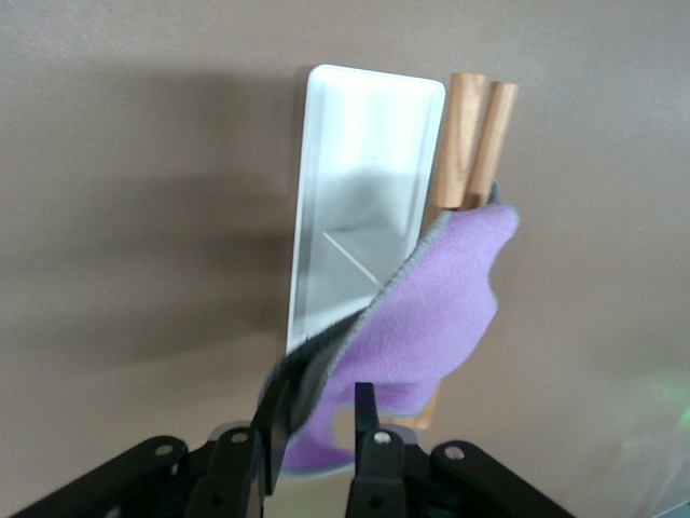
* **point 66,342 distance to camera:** 286 millimetres
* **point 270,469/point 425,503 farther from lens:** point 270,469
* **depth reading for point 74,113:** 237 millimetres
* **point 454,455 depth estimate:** 108 millimetres
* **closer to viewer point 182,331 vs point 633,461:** point 182,331
